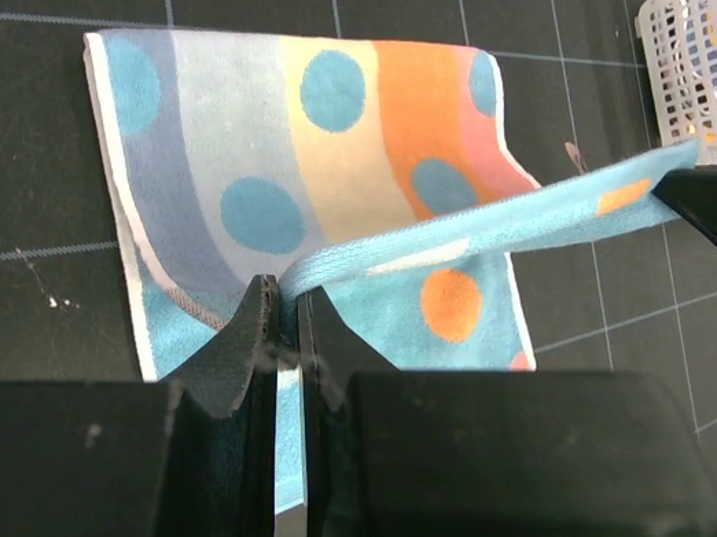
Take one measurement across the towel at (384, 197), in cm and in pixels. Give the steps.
True size ≈ 24.6 cm
Endpoints: (113, 205), (648, 190)
Size in the image = √((648 − 113)² + (205 − 190)²) = 535 px
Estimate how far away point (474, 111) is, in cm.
35.4
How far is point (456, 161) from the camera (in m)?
0.35
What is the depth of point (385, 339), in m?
0.31
